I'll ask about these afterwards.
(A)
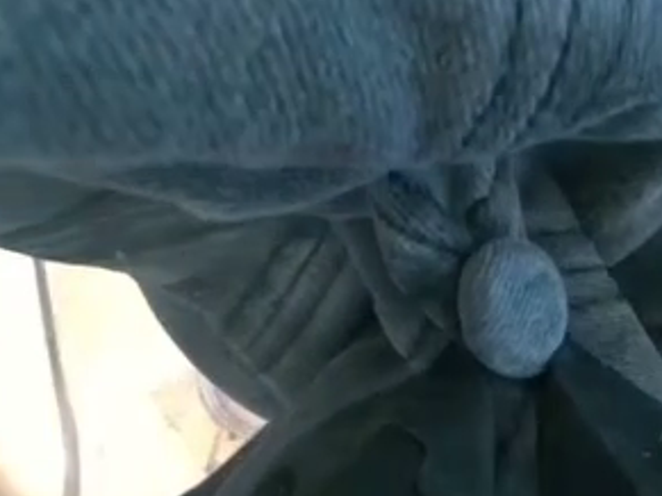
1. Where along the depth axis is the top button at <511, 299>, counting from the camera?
3.5 in or so.
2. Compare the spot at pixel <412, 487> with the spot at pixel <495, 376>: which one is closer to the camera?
The spot at pixel <412, 487> is the nearer one.
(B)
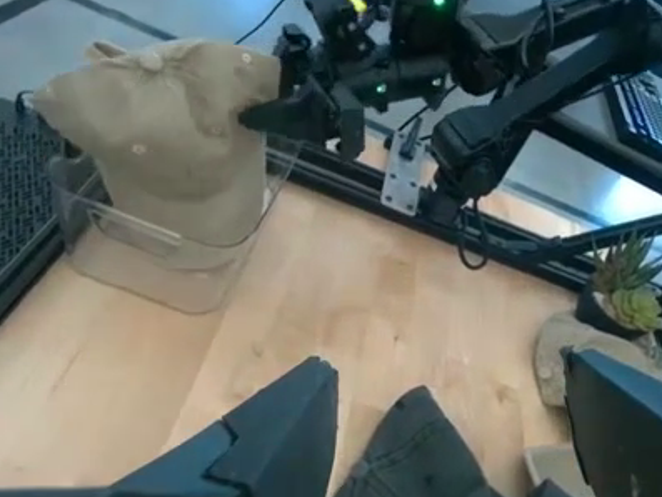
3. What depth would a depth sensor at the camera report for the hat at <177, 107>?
The camera is 17.7 in from the hat at <177, 107>.
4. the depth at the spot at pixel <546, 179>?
100.0 in or so.
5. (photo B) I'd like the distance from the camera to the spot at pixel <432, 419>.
Maybe 18.3 in.
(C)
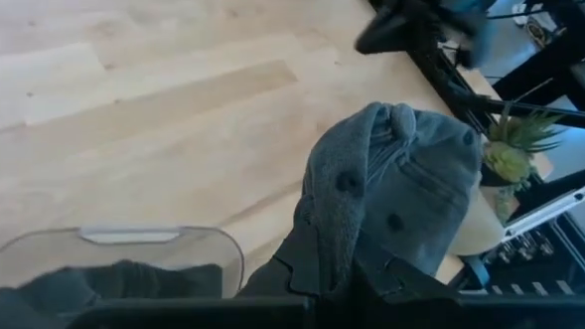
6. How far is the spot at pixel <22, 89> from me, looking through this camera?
14.0 in from the camera.
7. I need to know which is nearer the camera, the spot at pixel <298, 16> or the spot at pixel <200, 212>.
Going with the spot at pixel <200, 212>.
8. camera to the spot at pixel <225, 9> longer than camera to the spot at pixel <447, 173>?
yes
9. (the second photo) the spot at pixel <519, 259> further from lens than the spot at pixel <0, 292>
yes
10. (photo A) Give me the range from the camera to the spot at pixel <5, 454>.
Estimated at 11.0 in.
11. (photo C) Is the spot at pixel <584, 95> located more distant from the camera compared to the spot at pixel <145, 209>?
yes
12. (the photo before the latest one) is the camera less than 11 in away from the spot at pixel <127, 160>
no
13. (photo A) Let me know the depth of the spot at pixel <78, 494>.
The camera is 11.2 in from the spot at pixel <78, 494>.
